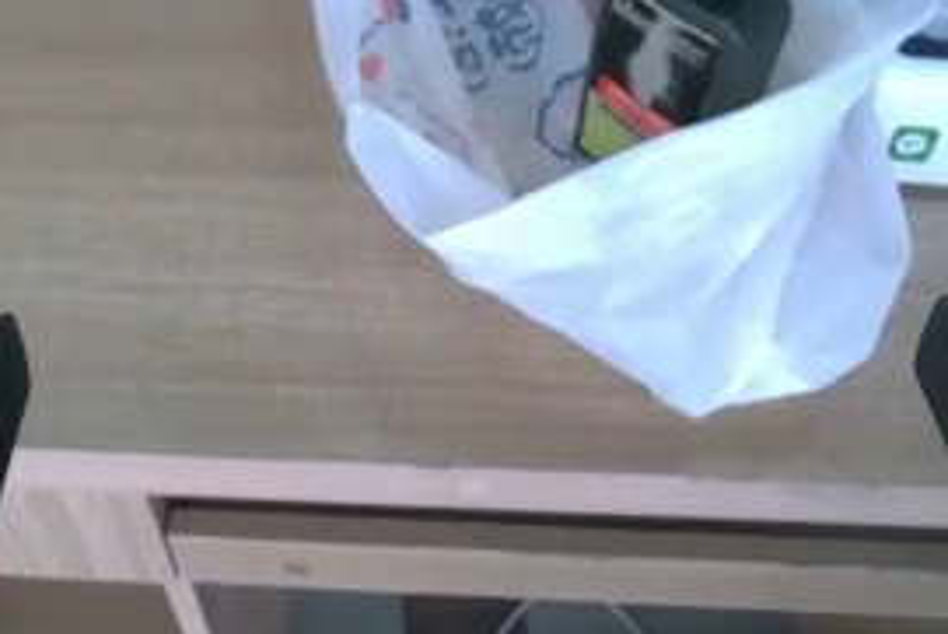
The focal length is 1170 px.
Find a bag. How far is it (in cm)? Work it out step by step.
Position in the image: (704, 253)
Opposite edges: (330, 80), (876, 80)
Span in pixels = 876 - 330 = 546 px
Physical span: about 16.8 cm
Depth = focal length * physical span / span in pixels = 1170 * 16.8 / 546 = 36.0 cm
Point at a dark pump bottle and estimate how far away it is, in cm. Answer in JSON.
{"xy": [697, 12], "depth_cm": 38.0}
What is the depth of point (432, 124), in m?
0.428
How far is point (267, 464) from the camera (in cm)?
39.6
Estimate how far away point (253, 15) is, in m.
0.522
